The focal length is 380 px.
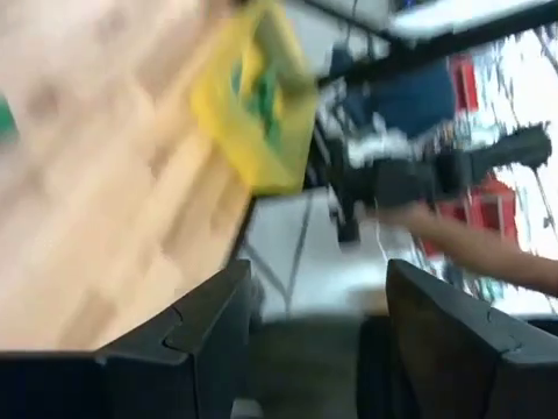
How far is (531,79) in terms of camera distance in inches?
164.70

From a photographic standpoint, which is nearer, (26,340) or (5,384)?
(5,384)

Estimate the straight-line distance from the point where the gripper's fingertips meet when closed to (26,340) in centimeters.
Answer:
24.6

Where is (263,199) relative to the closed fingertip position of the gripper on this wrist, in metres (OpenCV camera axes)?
(-0.036, -0.035, 0.460)

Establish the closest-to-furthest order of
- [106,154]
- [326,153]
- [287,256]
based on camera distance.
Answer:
[106,154], [326,153], [287,256]

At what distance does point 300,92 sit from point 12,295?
1.800 ft

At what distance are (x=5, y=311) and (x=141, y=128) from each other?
0.201 meters

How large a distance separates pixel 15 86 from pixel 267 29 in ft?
1.388

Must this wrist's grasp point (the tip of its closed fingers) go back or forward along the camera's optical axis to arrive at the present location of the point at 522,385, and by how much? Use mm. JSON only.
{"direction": "back", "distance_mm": 56}

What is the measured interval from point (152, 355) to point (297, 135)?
557 millimetres

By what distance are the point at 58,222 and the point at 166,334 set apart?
0.271 meters

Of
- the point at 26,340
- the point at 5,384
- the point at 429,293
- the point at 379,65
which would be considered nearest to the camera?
the point at 5,384

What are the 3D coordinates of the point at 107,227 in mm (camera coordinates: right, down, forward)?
(-148, 16, 327)

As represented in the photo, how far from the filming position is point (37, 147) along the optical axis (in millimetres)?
285

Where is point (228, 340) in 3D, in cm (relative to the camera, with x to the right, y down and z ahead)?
(-1.1, 2.8, 8.0)

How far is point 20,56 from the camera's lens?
0.285 meters

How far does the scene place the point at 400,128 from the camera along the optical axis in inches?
96.07

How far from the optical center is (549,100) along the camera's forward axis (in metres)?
4.019

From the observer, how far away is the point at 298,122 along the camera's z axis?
62.3cm

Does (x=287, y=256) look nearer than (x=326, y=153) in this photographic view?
No

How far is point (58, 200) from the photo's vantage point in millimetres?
293

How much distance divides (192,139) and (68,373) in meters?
0.430

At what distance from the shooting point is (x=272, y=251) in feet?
7.958

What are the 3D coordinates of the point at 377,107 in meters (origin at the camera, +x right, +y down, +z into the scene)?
(0.647, -0.668, 2.462)

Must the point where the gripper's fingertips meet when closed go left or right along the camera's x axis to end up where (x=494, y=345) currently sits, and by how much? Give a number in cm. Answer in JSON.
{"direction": "right", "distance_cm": 2.2}

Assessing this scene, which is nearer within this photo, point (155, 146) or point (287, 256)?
point (155, 146)

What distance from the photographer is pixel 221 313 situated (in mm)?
74
